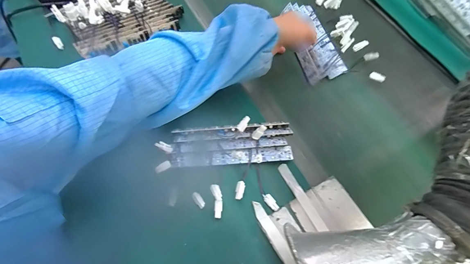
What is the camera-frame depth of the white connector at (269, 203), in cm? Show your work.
Opposite edges: (263, 194), (277, 210)
True span across the line of sight ≈ 3.3 cm
Apparent span = √((277 − 263)² + (210 − 194)²) = 21 px
Focal length ≈ 250 px
Distance = focal length × true span / apparent span = 250 × 3.3 / 21 = 39.3 cm
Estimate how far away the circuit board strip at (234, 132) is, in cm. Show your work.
Opposite edges: (173, 135), (290, 128)
True span across the line of sight ≈ 19.3 cm
Apparent span = √((290 − 173)² + (135 − 128)²) = 117 px
Distance = focal length × true span / apparent span = 250 × 19.3 / 117 = 41.2 cm
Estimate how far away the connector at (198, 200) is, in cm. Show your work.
Opposite edges: (193, 192), (203, 207)
True span across the line of sight ≈ 2.7 cm
Apparent span = √((203 − 193)² + (207 − 192)²) = 18 px
Distance = focal length × true span / apparent span = 250 × 2.7 / 18 = 37.5 cm
